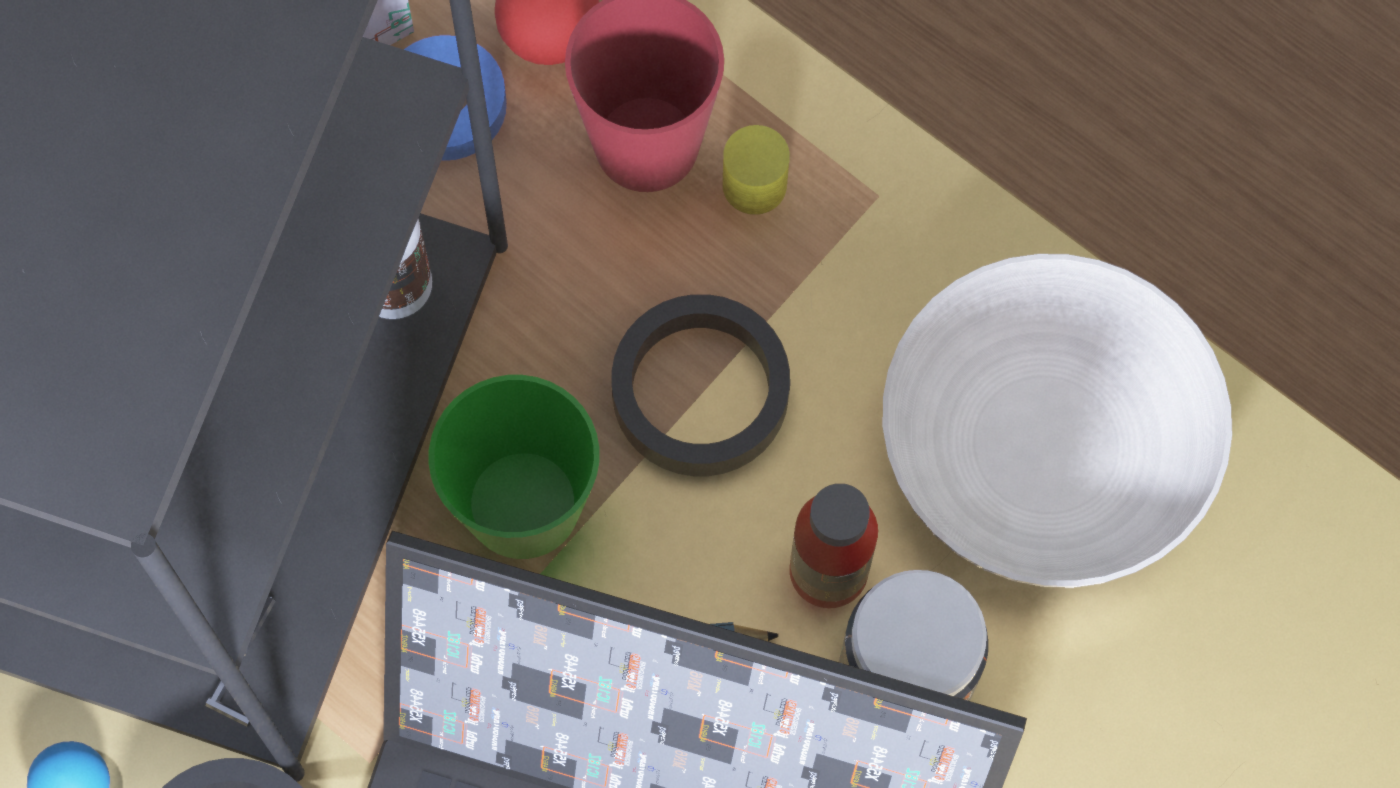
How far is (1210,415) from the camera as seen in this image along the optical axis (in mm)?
1538

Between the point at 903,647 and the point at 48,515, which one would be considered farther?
the point at 903,647

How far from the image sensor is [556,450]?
5.065 feet

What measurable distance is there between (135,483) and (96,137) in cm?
14.7

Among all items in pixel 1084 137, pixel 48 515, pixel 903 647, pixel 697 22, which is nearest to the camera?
pixel 48 515

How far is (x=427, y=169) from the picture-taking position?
4.487 ft

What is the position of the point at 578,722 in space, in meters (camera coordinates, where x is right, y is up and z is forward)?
(-0.061, -0.166, 1.430)

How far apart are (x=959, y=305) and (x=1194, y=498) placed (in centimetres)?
16.6

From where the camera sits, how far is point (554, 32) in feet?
5.236

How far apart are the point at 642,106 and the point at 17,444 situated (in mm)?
614

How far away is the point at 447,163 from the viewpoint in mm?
1621

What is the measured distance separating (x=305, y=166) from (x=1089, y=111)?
5.289ft

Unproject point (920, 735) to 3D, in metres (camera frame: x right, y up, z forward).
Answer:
(0.105, -0.163, 1.348)

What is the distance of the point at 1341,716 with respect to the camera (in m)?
1.522

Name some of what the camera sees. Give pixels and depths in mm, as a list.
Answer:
- cup (645, 87): 1620 mm

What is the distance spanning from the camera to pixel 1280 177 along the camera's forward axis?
8.631ft

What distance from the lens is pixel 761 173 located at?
1575 mm

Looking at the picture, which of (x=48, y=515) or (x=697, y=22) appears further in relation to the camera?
(x=697, y=22)
